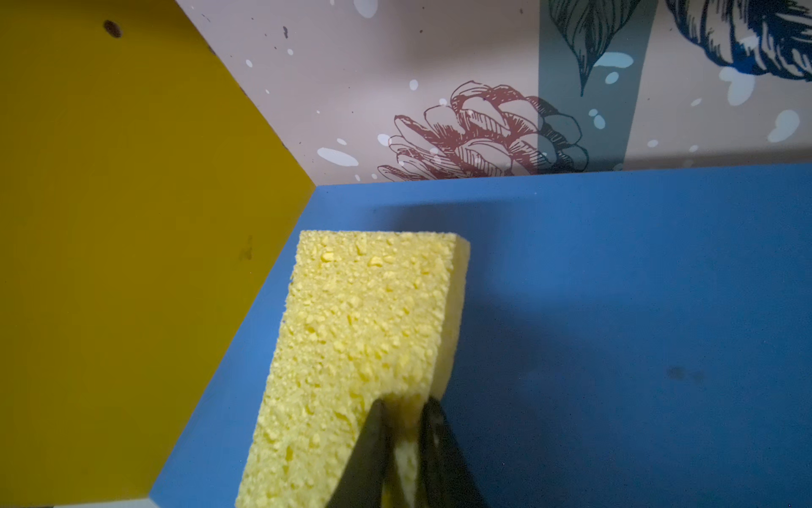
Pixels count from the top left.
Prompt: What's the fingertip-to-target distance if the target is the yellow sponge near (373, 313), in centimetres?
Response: The fingertips are 3.3 cm from the yellow sponge near (373, 313).

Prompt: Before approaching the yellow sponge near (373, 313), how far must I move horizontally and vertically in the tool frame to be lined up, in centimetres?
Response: Aligning the claw with the yellow sponge near (373, 313) in the end effector's frame takes 1.1 cm to the left and 2.7 cm up.

